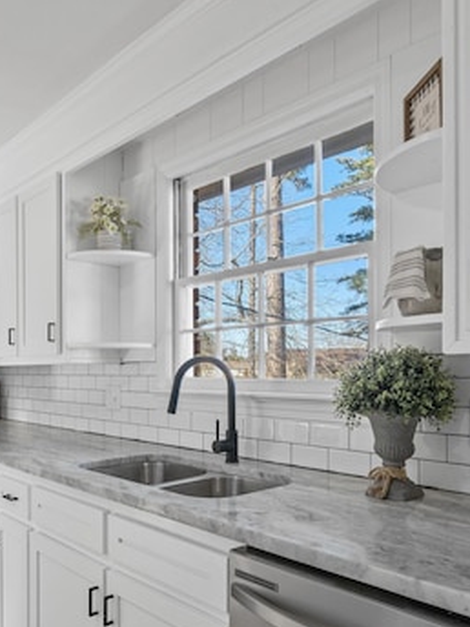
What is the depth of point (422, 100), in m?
1.483
